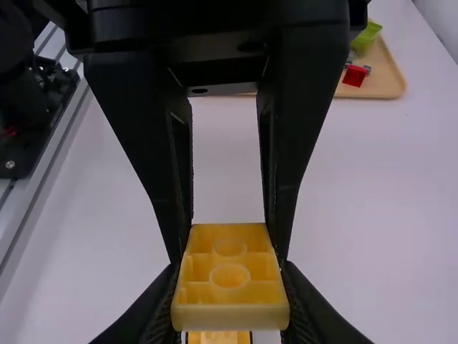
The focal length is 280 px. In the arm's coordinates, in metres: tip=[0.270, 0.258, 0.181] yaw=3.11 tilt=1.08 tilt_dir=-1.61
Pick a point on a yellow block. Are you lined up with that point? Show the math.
Yellow block: pixel (230, 286)
Where the gripper would land if lowered straight down: (231, 278)
Gap right in the picture ≈ 0.000 m
Gap up in the picture ≈ -0.004 m
Picture right, in the arm's axes = (cos(yaw), sin(yaw)) = (cos(3.11), sin(3.11)) = (-1.000, 0.032)
Picture up, in the arm's axes = (-sin(yaw), cos(yaw)) = (-0.032, -1.000)
Move = gap right * picture right + gap up * picture up = 0.000 * (-1.000, 0.032) + (-0.004) * (-0.032, -1.000) = (0.000, 0.004) m
Goal = tip + move = (0.270, 0.258) + (0.000, 0.004) = (0.270, 0.262) m
Length of the move = sqrt(0.000^2 + 0.004^2) = 0.004 m
Lined up (within 0.02 m)? 0.004 < 0.02, so yes
